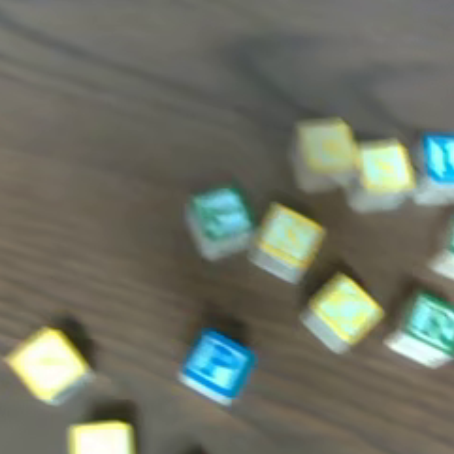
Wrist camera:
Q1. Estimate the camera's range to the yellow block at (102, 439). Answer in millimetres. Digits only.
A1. 331

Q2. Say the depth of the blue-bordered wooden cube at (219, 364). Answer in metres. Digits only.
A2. 0.343

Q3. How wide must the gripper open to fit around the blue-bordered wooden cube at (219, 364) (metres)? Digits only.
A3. 0.036

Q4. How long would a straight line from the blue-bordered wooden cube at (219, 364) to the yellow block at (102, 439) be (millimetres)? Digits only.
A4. 76

